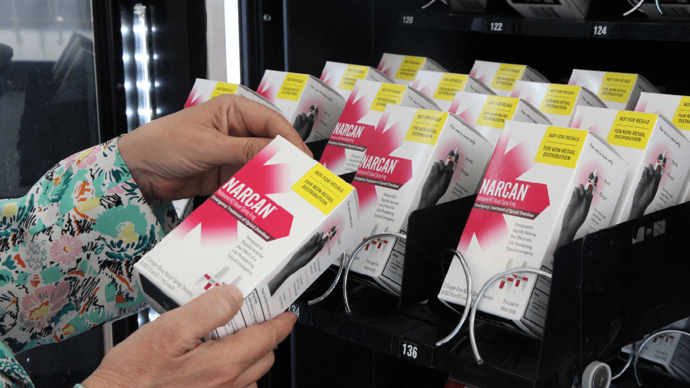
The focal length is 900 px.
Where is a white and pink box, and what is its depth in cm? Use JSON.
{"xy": [256, 238], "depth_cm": 48.2}
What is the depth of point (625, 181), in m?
0.510
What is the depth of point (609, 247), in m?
0.470
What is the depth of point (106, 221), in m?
0.609
